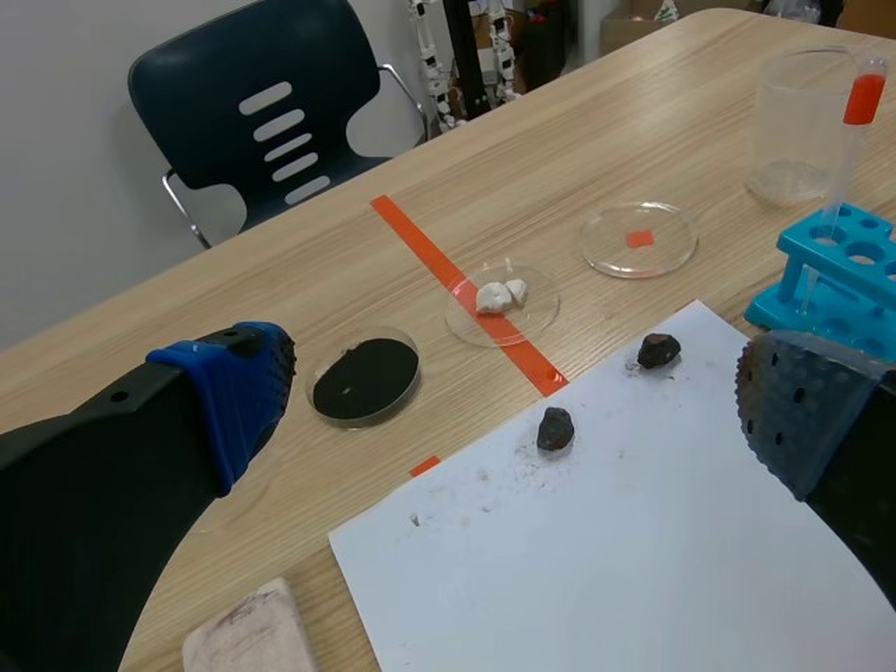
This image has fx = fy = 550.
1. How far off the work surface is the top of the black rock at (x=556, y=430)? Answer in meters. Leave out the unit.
0.018
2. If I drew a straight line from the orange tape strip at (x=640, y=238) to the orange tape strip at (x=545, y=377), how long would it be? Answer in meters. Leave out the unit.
0.164
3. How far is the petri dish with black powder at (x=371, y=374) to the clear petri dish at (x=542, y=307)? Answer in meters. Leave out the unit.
0.142
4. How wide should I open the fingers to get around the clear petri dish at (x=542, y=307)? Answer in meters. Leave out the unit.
0.091
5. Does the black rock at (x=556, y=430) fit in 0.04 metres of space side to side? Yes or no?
Yes
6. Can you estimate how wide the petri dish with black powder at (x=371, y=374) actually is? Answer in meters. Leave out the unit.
0.092
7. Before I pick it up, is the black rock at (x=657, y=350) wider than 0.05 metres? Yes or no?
No
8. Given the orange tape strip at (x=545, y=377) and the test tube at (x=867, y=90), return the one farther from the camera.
orange tape strip
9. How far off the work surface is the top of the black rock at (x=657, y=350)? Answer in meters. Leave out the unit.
0.019
